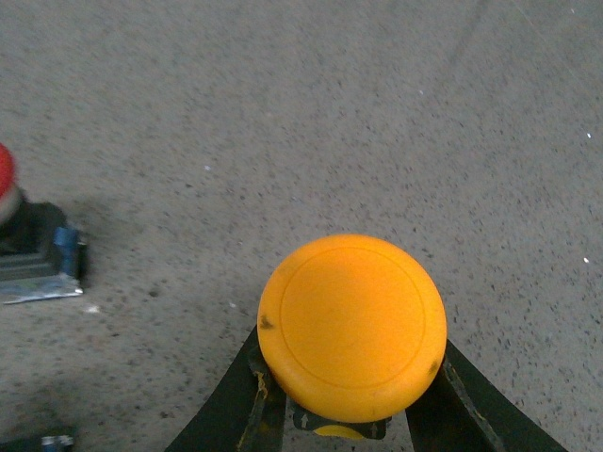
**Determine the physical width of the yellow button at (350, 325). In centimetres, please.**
3.7

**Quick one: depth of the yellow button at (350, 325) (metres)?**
0.071

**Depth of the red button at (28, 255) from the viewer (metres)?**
0.139

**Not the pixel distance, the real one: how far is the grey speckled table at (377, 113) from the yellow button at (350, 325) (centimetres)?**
22.4

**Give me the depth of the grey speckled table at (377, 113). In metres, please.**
0.266

